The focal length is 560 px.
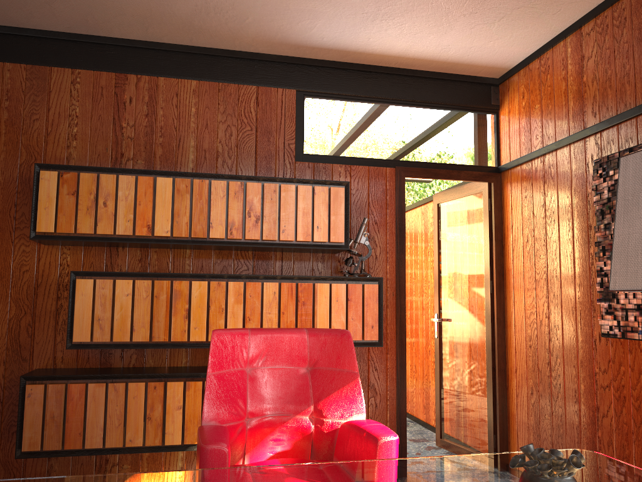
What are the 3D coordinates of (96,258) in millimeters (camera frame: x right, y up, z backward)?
(-1255, -97, -3112)

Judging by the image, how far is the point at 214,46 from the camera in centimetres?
333

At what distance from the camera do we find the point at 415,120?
12.0ft

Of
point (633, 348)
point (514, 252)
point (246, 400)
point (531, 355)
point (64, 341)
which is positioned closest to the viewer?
point (246, 400)

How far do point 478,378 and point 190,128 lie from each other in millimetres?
2482

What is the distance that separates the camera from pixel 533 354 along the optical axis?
3295 millimetres

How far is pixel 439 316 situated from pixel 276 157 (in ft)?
5.90

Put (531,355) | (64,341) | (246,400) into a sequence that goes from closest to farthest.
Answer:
(246,400)
(64,341)
(531,355)

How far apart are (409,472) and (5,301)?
2498mm

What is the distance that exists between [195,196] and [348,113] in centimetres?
119

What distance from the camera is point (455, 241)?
408cm

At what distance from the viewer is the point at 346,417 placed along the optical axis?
2.07m

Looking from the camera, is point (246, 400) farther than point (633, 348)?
No

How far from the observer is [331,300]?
307cm

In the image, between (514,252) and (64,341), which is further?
(514,252)

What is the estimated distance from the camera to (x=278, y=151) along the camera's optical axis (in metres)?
3.40

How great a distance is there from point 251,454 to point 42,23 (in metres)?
2.57

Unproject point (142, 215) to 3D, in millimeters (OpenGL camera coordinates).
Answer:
(-928, 132, -2882)

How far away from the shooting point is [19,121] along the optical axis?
310 centimetres

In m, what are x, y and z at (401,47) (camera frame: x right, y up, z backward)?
(0.48, 1.16, -3.32)

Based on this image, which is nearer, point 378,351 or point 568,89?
point 568,89

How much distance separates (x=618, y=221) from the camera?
113 cm

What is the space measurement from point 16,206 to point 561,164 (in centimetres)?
302
